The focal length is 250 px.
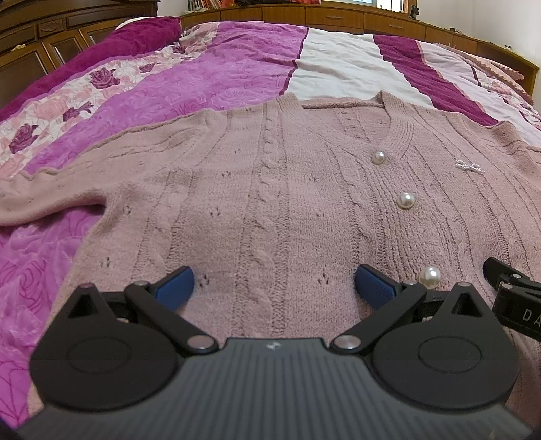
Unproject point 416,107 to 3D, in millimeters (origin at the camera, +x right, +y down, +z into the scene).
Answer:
(222, -157, 326)

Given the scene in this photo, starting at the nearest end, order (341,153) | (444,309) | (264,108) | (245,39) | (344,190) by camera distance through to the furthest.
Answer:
(444,309), (344,190), (341,153), (264,108), (245,39)

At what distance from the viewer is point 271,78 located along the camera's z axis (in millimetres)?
486

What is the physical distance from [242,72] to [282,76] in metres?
0.118

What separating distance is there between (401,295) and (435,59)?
103.6cm

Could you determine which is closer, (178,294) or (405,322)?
(405,322)

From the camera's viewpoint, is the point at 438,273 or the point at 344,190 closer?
the point at 438,273

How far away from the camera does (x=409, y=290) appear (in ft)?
0.269

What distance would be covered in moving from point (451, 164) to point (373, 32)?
232.3 cm

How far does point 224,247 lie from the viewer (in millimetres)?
155

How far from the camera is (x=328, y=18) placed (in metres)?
1.763

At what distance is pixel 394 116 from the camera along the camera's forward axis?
0.299m

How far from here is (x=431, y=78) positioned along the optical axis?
550mm

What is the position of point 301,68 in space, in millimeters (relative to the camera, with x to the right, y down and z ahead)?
(68, -351, 560)

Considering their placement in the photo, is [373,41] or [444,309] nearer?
[444,309]

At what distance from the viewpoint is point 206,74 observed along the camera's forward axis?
1.770 feet

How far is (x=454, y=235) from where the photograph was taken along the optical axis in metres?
0.149

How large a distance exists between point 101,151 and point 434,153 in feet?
1.284

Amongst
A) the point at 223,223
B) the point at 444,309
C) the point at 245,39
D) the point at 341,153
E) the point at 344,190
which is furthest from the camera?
the point at 245,39

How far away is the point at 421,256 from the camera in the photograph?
0.455 feet

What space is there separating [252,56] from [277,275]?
2.428 ft

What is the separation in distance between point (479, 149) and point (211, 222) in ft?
1.123

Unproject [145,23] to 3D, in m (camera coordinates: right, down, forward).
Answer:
(-0.645, -0.925, 0.878)
